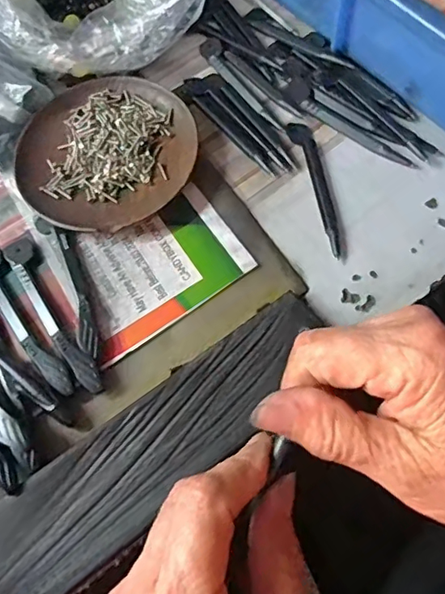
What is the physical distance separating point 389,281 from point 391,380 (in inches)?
5.05

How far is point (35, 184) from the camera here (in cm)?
31.6

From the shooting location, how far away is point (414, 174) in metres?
0.318

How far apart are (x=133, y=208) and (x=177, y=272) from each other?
48 mm

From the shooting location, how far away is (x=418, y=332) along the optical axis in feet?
0.590

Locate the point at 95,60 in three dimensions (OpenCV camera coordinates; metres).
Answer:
(-0.087, -0.160, 0.330)

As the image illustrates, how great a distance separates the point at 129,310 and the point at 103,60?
0.174 m

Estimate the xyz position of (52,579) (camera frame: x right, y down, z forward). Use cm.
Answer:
(-7.5, 12.3, 24.7)

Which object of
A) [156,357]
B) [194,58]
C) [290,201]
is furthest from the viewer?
[194,58]

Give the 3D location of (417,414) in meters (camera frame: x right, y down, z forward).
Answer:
(0.066, 0.039, 0.181)

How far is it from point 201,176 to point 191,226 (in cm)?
3.8

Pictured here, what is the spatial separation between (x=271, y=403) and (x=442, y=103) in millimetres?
234

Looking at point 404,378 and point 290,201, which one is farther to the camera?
point 290,201

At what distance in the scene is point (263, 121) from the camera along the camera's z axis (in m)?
0.335

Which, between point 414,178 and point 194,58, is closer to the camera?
point 414,178

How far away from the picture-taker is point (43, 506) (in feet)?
0.839

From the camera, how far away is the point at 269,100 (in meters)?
0.340

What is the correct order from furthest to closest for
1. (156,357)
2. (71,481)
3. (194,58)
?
(194,58)
(156,357)
(71,481)

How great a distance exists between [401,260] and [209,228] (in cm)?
11.5

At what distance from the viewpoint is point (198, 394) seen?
26.9 centimetres

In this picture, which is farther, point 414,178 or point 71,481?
point 414,178

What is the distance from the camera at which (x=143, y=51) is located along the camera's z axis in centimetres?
33.6

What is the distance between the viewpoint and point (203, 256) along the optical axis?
0.304 metres
